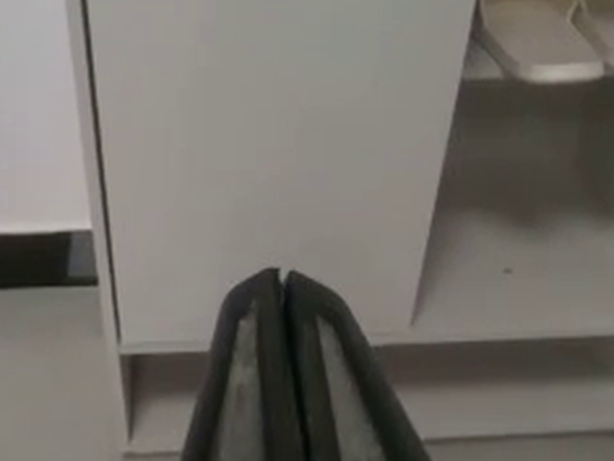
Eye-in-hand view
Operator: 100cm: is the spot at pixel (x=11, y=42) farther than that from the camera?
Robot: No
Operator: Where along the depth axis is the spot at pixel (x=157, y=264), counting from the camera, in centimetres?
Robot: About 61.2cm.
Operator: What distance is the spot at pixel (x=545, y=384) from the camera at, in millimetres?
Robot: Around 844mm.
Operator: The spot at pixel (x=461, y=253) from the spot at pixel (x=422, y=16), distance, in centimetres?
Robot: Roughly 30.9cm.
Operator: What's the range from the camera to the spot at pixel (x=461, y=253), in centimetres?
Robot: Approximately 80.7cm.
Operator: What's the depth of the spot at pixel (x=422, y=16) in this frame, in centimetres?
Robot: 54.7cm or so.
